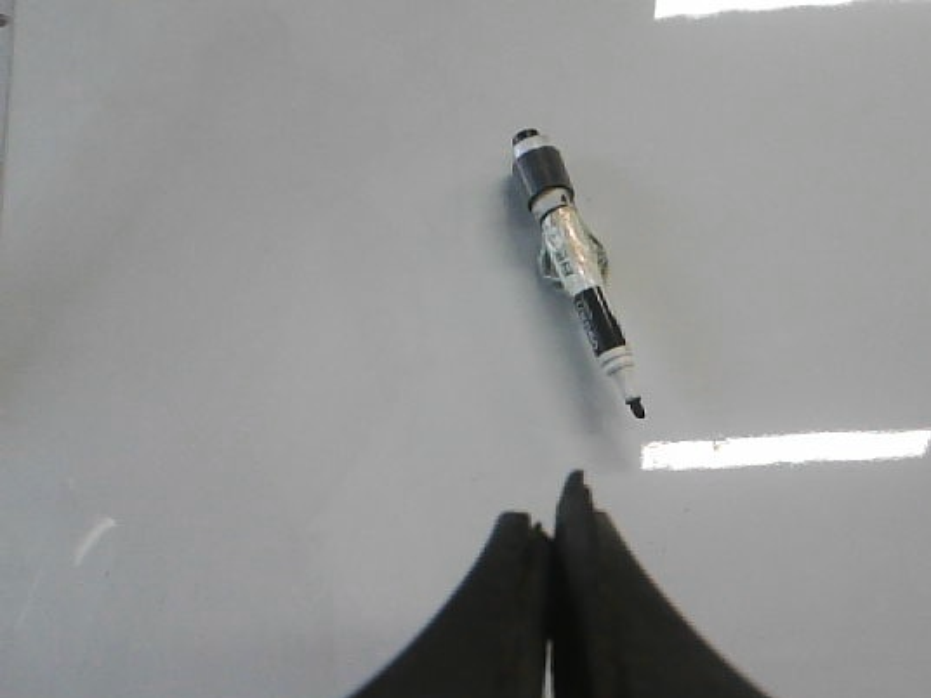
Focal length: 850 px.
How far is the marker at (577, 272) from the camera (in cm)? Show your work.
Physical size ≈ 13.7 cm
Edge pixels: (514, 136), (643, 415)
Size in the image = √((643 − 514)² + (415 − 136)²) = 307 px
Distance = focal length × physical size / size in the image = 850 × 13.7 / 307 = 37.9 cm
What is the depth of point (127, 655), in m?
0.36
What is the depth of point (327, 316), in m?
0.39
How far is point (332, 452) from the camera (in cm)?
37.5
